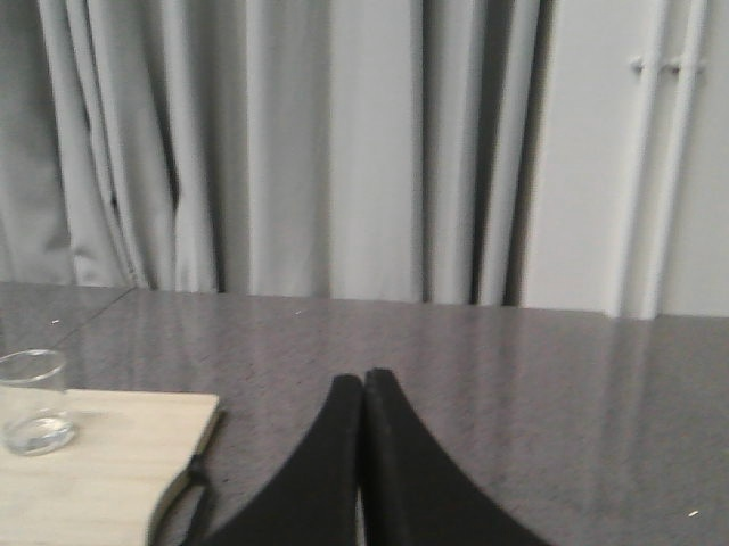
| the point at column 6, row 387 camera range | 0.388 m |
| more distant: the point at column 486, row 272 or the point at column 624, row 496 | The point at column 486, row 272 |
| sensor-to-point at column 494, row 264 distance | 0.787 m |
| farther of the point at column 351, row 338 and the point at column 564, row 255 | The point at column 564, row 255 |
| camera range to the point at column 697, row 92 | 0.711 m |
